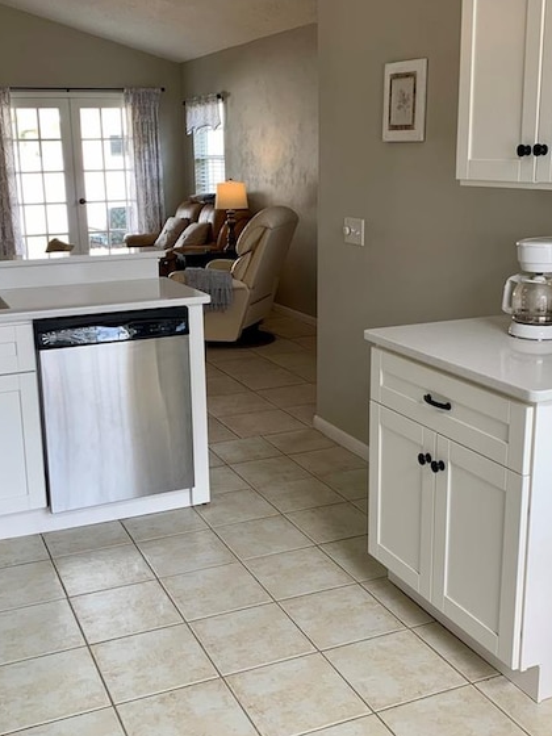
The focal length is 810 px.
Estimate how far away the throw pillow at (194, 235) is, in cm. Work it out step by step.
Edge pixels: (173, 246), (208, 241)
Actual size ≈ 34.0 cm
Size in the image = √((208 - 173)² + (246 - 241)²) = 35 px
Depth = focal length · actual size / size in the image = 810 · 34.0 / 35 = 786.9 cm
